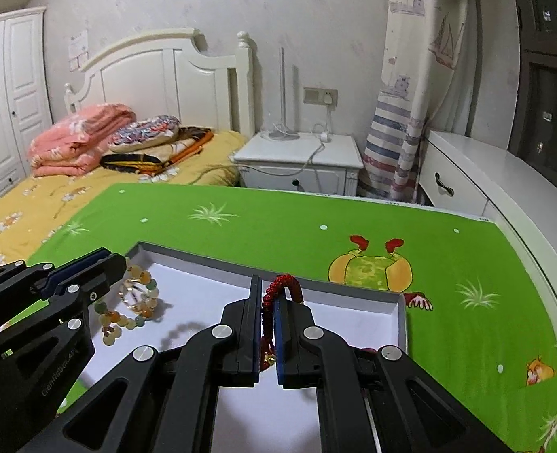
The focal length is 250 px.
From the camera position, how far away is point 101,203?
39.9 centimetres

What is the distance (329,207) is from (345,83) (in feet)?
3.289

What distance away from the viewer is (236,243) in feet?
1.010

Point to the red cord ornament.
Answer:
(284, 285)

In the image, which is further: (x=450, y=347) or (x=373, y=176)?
(x=373, y=176)

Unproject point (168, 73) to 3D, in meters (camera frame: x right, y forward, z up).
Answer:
(-0.612, 1.120, 0.864)

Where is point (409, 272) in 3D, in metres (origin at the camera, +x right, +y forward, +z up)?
(0.155, 0.262, -0.054)

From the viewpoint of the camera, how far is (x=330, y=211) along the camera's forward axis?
36.3cm

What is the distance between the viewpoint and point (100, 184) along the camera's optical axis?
0.858m

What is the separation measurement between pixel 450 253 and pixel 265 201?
0.937 feet

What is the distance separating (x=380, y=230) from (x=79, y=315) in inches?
13.27

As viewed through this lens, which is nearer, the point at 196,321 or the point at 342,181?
the point at 196,321

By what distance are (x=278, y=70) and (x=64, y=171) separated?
1288 mm

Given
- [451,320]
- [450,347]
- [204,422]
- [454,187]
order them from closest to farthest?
[204,422], [450,347], [451,320], [454,187]

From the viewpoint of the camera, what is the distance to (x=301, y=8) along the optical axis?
0.857 metres

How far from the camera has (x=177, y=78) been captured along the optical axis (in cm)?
113.7

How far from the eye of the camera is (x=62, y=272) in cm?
10.4

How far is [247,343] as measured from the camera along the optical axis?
72 mm
